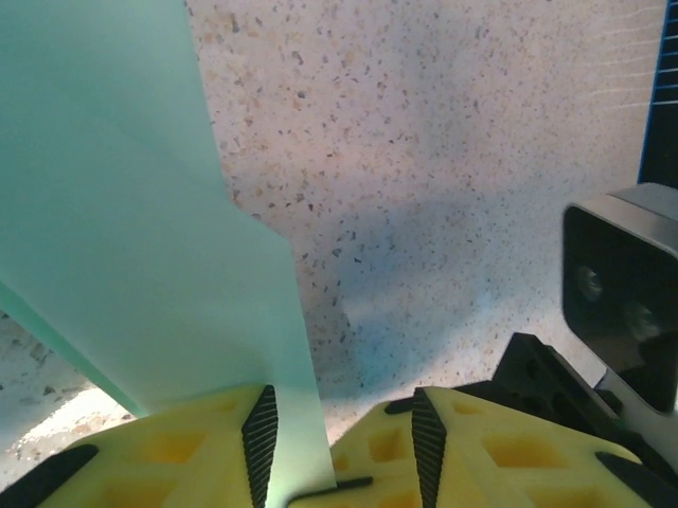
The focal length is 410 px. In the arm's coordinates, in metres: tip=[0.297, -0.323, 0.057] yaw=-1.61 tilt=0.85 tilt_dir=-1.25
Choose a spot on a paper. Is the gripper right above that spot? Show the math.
Paper: pixel (128, 243)
Where the gripper would land: (289, 374)
Offset right in the image ≈ -0.028 m
Offset up in the image ≈ 0.035 m
Image right, in the arm's axes = (cos(yaw), sin(yaw)) = (cos(-1.61), sin(-1.61)) = (-0.039, -0.999)
Image up, in the arm's axes = (-sin(yaw), cos(yaw)) = (0.999, -0.039)
Move = offset right × image right + offset up × image up = -0.028 × (-0.039, -0.999) + 0.035 × (0.999, -0.039) = (0.036, 0.027) m
Goal = tip + move = (0.297, -0.323) + (0.036, 0.027) = (0.333, -0.296) m
Length of the move = √(0.036² + 0.027²) = 0.045 m
Lined up (within 0.02 m)? 0.045 ≥ 0.02, so no
